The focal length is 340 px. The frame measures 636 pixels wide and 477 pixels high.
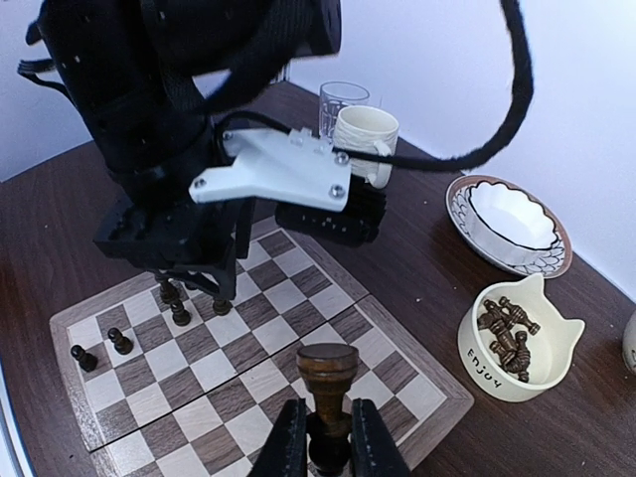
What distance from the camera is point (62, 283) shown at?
0.301m

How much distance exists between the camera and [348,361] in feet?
0.271

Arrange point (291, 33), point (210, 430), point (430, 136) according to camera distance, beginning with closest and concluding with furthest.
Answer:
point (291, 33) → point (210, 430) → point (430, 136)

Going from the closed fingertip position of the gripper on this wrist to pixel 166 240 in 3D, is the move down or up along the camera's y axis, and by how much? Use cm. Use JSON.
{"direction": "up", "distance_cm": 5.2}

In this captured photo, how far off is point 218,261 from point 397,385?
183 millimetres

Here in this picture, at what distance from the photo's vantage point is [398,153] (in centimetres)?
57.8

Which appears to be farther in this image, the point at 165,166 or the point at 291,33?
the point at 165,166

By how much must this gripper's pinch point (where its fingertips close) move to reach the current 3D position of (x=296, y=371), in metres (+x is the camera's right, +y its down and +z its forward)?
(-0.023, 0.054, 0.164)

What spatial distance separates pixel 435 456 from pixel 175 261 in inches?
9.96

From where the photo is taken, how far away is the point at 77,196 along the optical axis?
403 millimetres

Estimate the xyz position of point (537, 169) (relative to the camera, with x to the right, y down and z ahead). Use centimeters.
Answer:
(35.1, -10.9, 47.0)

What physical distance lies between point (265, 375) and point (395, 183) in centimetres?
35.5

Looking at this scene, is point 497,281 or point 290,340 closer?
point 290,340

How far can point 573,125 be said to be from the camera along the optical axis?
15.53 inches

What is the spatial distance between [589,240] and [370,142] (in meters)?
0.405

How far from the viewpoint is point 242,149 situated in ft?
0.510

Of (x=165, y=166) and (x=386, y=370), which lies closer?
(x=165, y=166)

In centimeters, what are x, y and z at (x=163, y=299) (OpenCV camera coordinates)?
(-14.4, 5.8, 27.9)

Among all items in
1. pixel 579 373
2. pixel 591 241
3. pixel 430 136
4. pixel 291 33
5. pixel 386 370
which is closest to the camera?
pixel 291 33

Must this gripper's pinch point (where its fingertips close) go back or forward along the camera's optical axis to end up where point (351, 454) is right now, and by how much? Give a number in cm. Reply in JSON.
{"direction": "back", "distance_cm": 2.8}

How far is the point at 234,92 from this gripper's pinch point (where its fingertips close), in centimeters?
11.1

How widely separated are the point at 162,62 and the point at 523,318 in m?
0.382

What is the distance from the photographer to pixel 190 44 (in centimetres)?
9.3

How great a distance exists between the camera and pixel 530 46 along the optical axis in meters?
0.389

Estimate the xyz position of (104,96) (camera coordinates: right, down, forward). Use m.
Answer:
(-0.088, -0.056, 0.108)

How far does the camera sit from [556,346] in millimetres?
293

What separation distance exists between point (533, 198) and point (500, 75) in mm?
204
